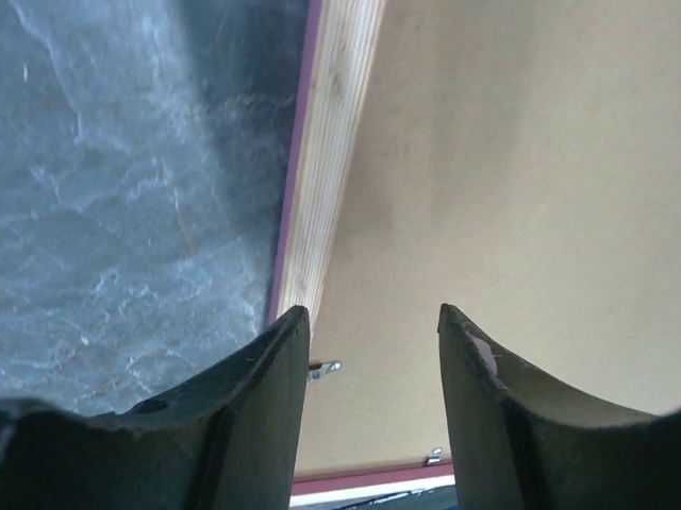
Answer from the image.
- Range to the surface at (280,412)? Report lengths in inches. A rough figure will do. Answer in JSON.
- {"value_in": 4}
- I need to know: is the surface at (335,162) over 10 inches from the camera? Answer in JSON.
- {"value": false}
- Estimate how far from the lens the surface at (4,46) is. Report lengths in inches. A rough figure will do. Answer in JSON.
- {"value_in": 5}
